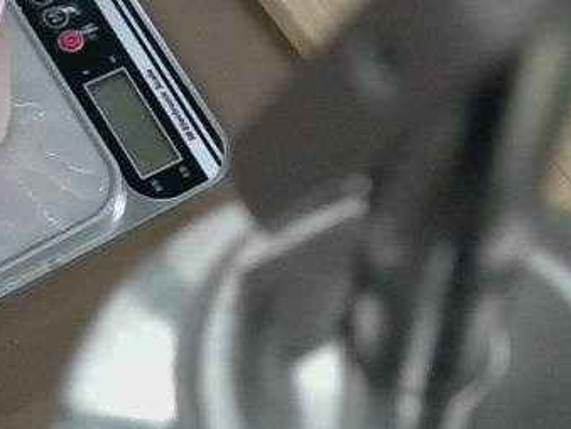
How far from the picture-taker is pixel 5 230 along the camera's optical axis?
315 millimetres

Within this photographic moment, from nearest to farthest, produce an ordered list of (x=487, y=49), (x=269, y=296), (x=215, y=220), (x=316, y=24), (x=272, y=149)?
(x=487, y=49) < (x=272, y=149) < (x=269, y=296) < (x=215, y=220) < (x=316, y=24)

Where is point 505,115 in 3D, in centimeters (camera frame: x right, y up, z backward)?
(1.9, 0.9, -6.9)

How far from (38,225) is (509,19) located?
283 millimetres

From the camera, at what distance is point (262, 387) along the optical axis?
0.352ft

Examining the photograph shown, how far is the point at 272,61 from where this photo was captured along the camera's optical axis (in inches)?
15.92

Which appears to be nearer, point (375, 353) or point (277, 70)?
point (375, 353)

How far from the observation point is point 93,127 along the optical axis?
33.5cm

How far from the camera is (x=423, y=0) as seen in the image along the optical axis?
0.07 metres

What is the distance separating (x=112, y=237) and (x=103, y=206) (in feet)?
0.06

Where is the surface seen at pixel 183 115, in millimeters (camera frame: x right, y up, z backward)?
(-47, 46, -363)

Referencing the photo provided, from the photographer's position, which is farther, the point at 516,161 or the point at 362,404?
the point at 362,404

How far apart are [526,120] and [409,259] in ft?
0.08

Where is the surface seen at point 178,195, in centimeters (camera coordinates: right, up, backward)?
(-4.8, 0.9, -34.9)

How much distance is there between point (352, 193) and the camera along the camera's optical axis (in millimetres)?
89

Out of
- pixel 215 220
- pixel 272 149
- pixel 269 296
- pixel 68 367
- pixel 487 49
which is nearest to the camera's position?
pixel 487 49

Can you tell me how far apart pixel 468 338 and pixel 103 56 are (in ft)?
1.00

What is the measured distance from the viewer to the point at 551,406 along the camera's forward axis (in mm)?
105

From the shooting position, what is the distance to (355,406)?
10.3cm

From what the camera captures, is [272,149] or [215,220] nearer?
[272,149]

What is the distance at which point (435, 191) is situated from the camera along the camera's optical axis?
7.8cm

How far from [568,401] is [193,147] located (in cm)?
27.0
